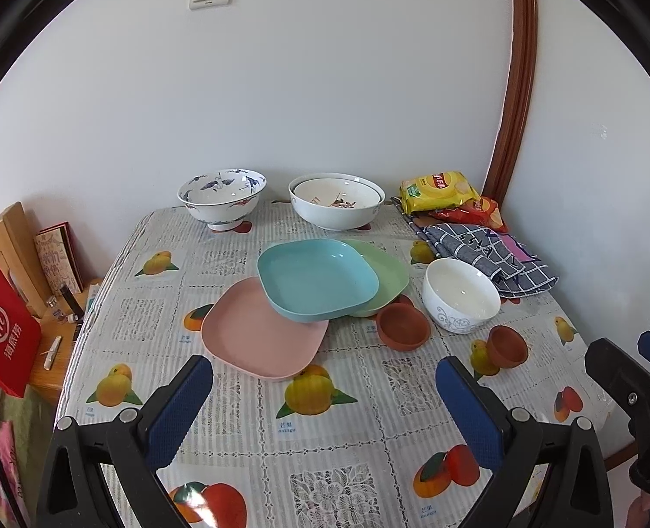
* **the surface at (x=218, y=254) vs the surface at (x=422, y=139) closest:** surface at (x=218, y=254)
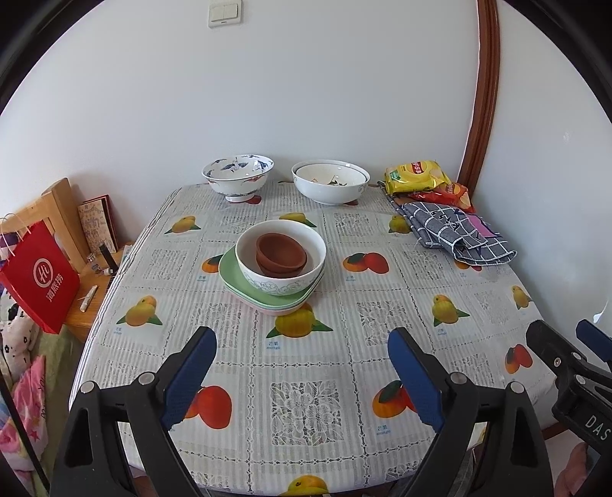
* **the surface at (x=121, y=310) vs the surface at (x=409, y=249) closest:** surface at (x=121, y=310)
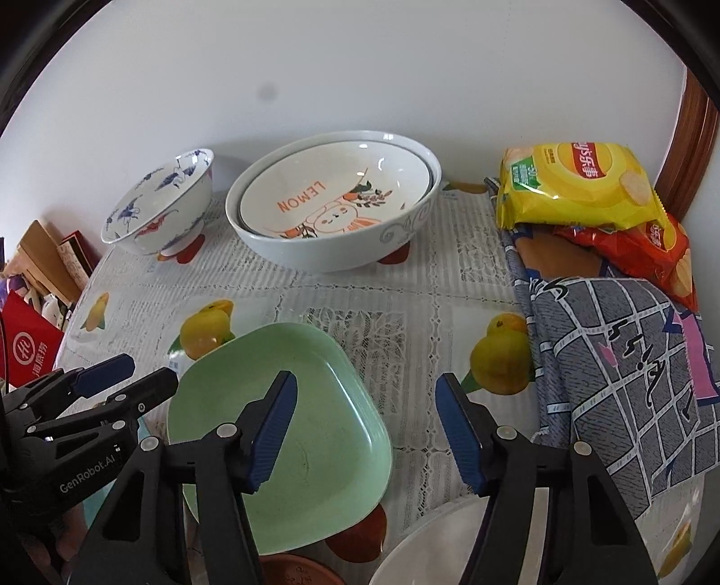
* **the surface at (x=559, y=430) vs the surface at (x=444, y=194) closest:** surface at (x=559, y=430)
